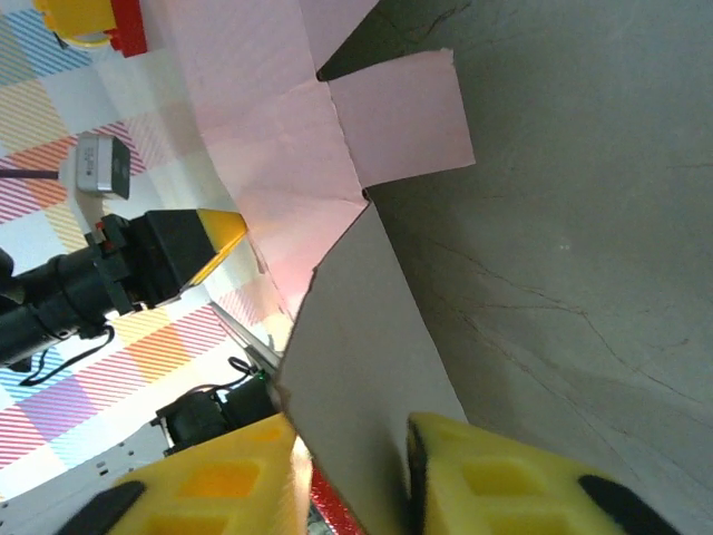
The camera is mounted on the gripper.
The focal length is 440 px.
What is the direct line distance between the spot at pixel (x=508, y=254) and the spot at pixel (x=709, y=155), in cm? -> 5.7 cm
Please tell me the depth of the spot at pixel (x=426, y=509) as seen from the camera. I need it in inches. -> 2.8 in
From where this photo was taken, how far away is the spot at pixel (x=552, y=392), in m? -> 0.142 m
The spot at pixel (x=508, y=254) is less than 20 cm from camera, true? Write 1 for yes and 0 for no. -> 1
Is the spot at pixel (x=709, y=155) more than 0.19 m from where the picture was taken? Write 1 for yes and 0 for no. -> 0
